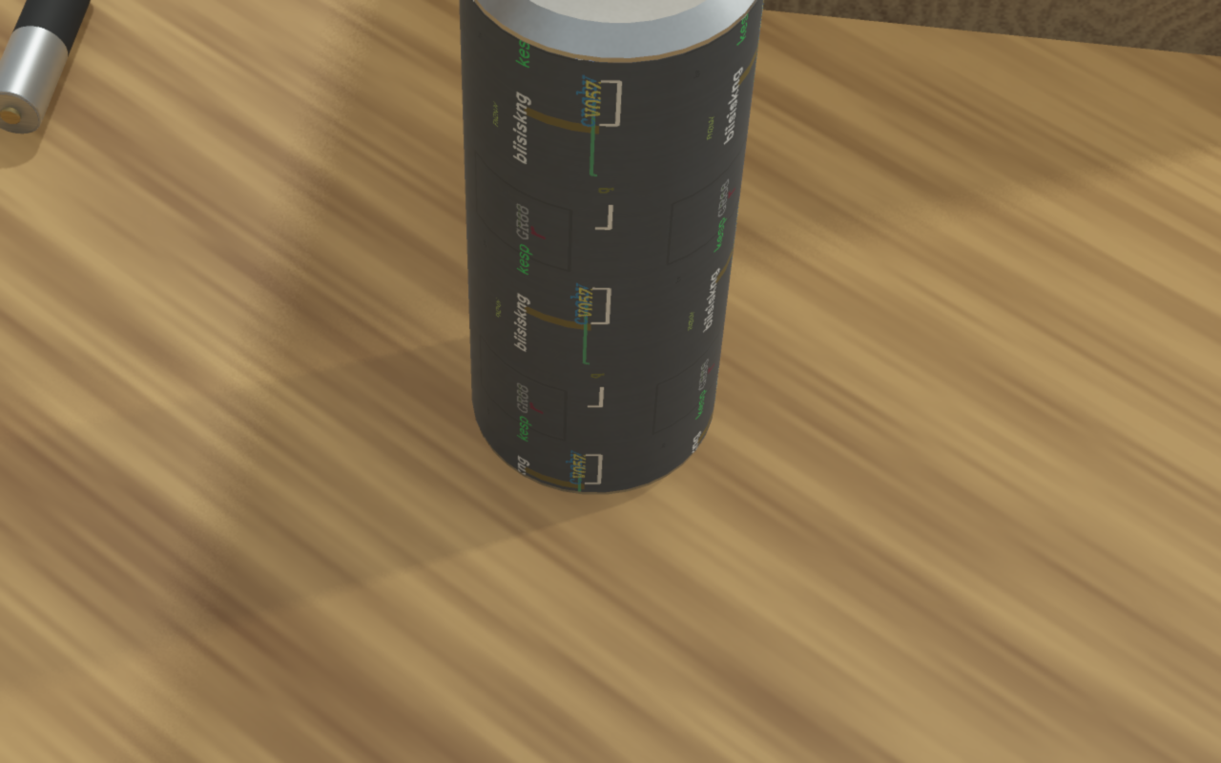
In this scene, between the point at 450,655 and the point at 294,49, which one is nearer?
the point at 450,655

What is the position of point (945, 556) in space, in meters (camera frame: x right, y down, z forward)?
(0.071, 0.037, 0.439)

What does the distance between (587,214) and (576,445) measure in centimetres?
7.1

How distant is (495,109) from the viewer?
1.189ft

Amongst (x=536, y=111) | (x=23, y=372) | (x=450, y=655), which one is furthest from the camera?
(x=23, y=372)

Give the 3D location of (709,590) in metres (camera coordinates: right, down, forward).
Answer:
(0.020, 0.043, 0.432)

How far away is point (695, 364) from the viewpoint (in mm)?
419

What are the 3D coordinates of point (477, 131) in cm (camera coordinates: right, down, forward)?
(-2.4, -4.5, 37.4)

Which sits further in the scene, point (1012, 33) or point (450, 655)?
point (1012, 33)

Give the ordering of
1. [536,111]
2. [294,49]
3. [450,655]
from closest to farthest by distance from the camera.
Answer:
[536,111] < [450,655] < [294,49]

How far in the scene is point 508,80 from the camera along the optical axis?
1.160ft

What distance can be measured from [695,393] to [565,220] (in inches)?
2.68

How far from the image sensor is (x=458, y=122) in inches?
20.14

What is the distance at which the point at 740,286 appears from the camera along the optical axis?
0.482 meters

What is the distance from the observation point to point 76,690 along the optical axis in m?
0.413

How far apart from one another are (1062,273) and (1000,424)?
0.049 meters

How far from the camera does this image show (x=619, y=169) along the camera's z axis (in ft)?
1.186

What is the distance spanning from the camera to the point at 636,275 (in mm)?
385

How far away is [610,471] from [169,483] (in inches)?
3.71

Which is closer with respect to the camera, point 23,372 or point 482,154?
point 482,154

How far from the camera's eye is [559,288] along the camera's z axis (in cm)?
38.9

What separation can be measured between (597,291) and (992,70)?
18.4 cm

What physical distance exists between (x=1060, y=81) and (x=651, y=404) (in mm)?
171
